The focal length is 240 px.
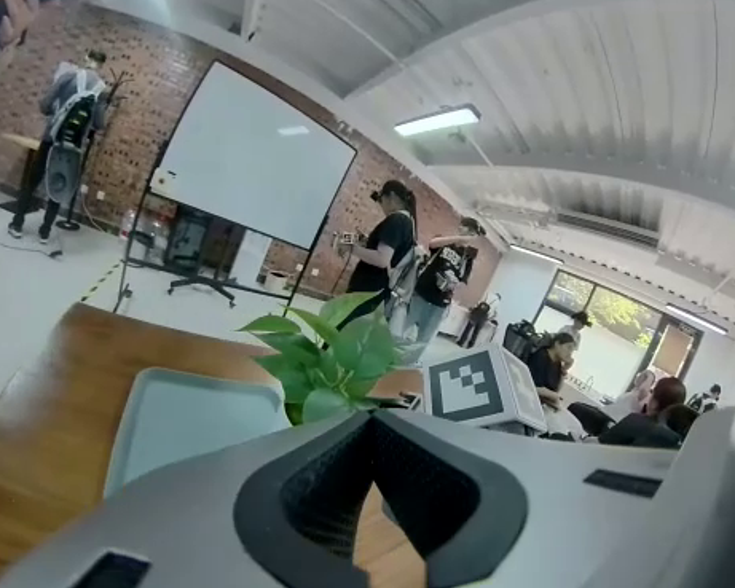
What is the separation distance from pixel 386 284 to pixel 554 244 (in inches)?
200.75

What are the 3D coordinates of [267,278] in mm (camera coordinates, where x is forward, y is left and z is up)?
(3155, 1371, 215)

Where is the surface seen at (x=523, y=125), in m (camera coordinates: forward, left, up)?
(2.021, -1.708, 1.865)

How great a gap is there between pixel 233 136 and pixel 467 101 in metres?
2.432

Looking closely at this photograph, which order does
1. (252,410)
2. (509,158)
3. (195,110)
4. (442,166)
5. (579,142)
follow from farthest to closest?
(442,166) → (509,158) → (579,142) → (195,110) → (252,410)

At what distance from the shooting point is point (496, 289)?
18.394ft

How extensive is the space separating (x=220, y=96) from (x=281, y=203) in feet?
2.799

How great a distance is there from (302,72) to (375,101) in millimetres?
1090

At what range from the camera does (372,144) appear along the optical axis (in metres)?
3.348

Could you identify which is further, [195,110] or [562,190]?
[562,190]

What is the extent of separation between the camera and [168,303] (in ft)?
5.626

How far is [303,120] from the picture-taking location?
1.511 meters

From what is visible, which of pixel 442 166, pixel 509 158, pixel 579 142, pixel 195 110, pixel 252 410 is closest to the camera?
pixel 252 410

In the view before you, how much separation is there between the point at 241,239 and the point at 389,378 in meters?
2.659

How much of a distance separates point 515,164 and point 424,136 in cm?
156.3

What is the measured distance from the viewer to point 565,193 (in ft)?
9.035

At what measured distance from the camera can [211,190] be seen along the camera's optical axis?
1.381 metres

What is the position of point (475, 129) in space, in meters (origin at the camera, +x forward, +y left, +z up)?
(2.569, -1.385, 2.123)

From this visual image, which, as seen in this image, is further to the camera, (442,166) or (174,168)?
(442,166)

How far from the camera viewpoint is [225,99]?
3.835 ft

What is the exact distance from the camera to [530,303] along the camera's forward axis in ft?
16.199

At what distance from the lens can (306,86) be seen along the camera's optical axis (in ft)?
8.498

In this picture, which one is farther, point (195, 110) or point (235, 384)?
point (195, 110)
